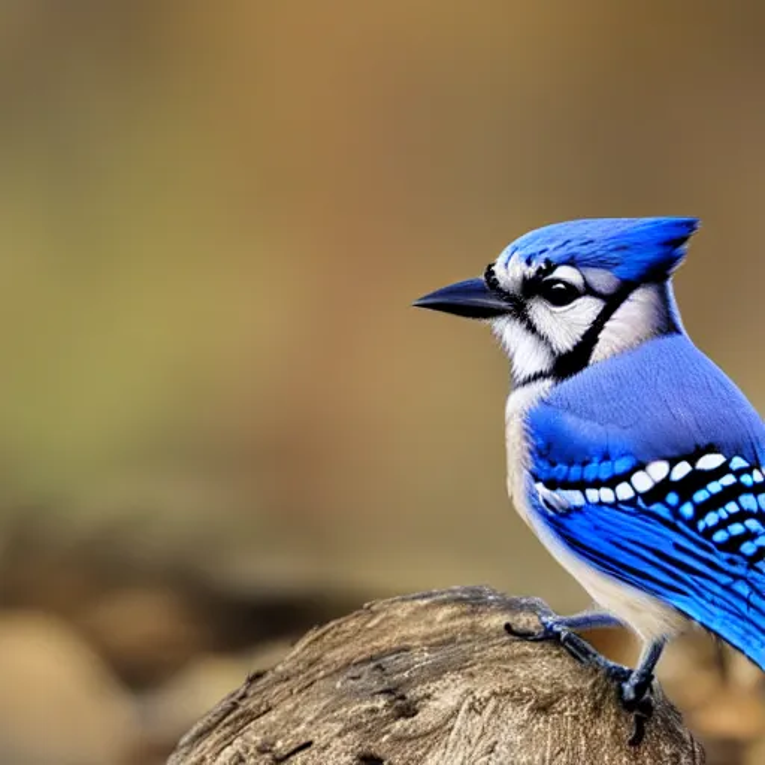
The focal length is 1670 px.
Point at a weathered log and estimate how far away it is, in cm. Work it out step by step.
Pixel: (434, 695)
Opposite edges: (218, 704), (662, 695)
Apparent size = sqrt((662 - 218)^2 + (704 - 695)^2) = 444 px
Real size: about 12.5 cm
Distance from the camera = focal length * real size / apparent size = 1670 * 12.5 / 444 = 47.0 cm
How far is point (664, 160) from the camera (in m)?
0.641
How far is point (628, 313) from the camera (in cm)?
48.2
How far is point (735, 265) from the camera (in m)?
0.639
